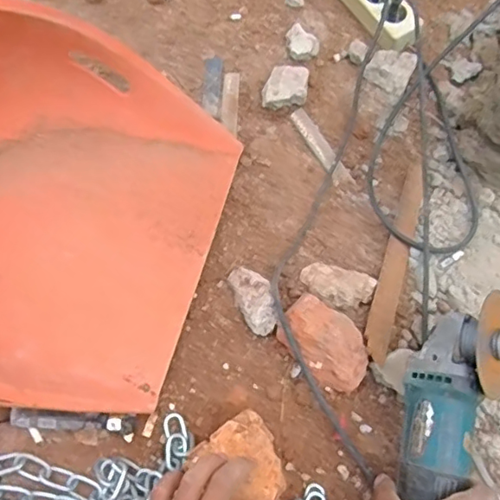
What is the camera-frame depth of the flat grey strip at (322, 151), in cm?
77.4
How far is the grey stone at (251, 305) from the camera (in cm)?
63.0
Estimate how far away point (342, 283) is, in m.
0.632
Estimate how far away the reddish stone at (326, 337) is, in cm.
59.8
